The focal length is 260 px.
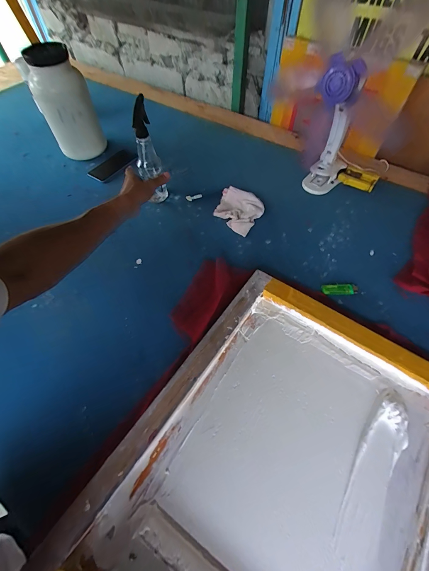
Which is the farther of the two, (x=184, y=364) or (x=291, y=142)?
(x=291, y=142)

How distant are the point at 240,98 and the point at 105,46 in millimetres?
790

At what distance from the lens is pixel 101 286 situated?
0.638 meters

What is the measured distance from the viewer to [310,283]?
62.7 centimetres

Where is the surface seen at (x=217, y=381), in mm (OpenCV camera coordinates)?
(5, 183, 500)

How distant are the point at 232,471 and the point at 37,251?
469 mm

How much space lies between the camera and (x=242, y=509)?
0.404 m

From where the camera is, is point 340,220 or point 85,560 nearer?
point 85,560

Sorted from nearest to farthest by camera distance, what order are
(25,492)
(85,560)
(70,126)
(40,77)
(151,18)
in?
(85,560)
(25,492)
(40,77)
(70,126)
(151,18)

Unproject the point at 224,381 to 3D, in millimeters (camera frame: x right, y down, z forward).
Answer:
(19, 182, 501)

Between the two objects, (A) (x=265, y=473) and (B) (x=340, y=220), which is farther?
(B) (x=340, y=220)

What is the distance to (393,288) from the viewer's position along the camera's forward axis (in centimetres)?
61.8

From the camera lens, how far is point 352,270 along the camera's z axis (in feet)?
2.125

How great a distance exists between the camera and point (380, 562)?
1.205 feet

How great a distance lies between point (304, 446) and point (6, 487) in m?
0.501

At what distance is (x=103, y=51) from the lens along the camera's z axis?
1360 mm

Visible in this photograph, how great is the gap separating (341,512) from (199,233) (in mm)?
626

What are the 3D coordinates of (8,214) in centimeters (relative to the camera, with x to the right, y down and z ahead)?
(-68.7, -23.9, 87.9)

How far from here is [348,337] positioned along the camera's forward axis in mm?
524

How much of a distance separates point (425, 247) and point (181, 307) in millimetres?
599

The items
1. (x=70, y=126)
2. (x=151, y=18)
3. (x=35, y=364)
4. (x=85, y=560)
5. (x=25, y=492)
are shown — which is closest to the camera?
(x=85, y=560)

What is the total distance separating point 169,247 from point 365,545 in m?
0.660

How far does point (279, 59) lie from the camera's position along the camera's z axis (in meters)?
0.985
